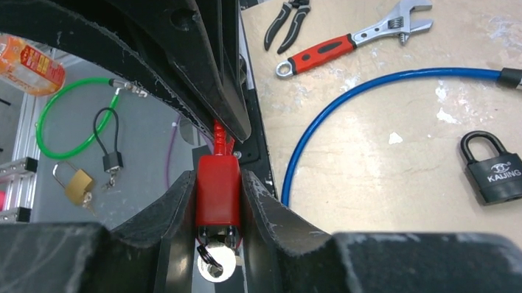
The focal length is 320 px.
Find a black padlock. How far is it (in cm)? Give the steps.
Position in the image: (499, 174)
Endpoints: (486, 131), (507, 200)
Span in the image = √((507 - 486)² + (200 - 131)²) = 72 px
True span ≈ 8.7 cm
Distance from the camera = focal length · true span / span in the image = 320 · 8.7 / 72 = 38.7 cm
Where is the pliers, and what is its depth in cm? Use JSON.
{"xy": [299, 1], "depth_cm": 59.1}
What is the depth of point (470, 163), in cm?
38.8
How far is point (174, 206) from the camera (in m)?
0.094
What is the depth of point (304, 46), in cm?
56.0
